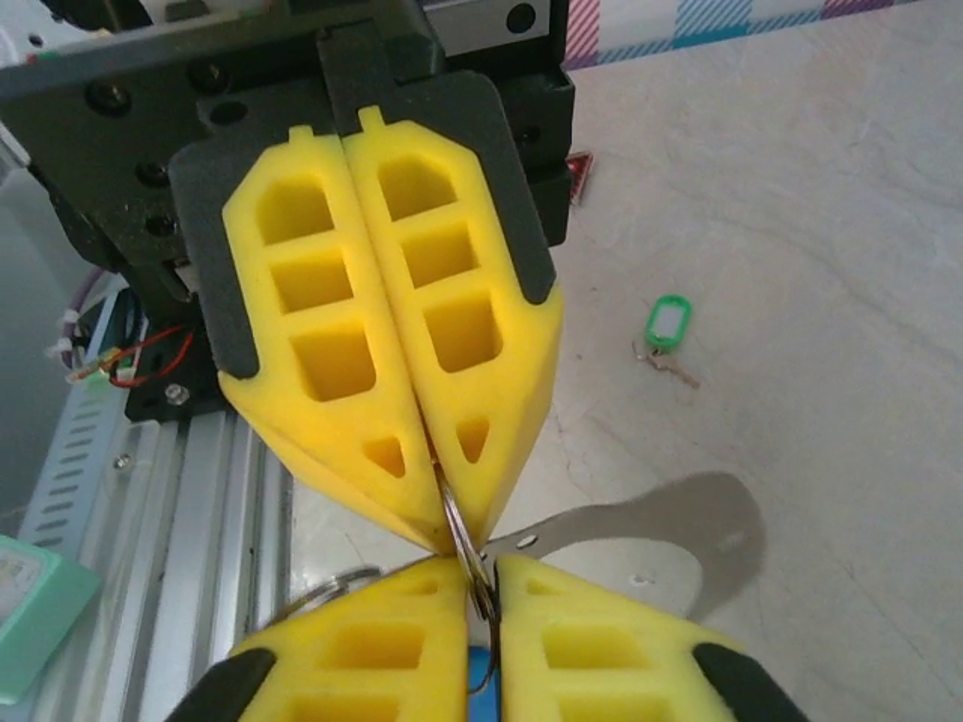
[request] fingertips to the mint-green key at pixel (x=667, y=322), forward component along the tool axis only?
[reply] 10.6 in
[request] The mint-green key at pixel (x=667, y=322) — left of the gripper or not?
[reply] no
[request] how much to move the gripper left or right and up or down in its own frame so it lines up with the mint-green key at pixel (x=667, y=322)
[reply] right: 4.5 in, down: 2.6 in
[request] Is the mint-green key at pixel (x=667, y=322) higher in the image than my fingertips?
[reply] yes
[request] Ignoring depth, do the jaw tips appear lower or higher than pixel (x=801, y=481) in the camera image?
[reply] lower
